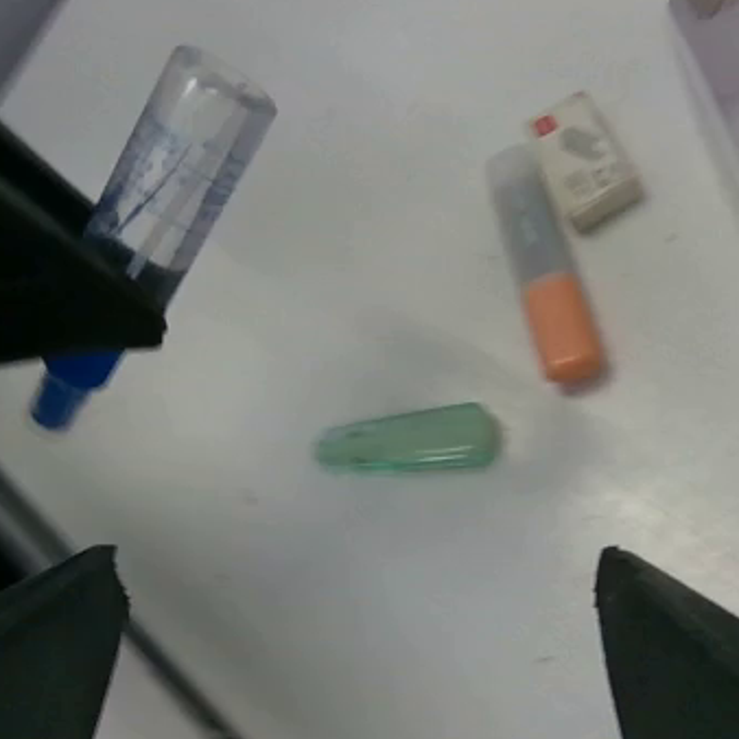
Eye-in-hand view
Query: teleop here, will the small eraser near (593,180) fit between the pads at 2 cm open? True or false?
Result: false
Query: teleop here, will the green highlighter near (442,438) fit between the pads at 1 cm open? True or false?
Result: false
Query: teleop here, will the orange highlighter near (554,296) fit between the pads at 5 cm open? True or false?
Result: true
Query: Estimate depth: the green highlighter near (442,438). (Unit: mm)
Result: 366 mm
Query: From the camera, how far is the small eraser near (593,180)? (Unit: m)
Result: 0.358 m
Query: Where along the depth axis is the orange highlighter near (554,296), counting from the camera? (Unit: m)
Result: 0.351 m
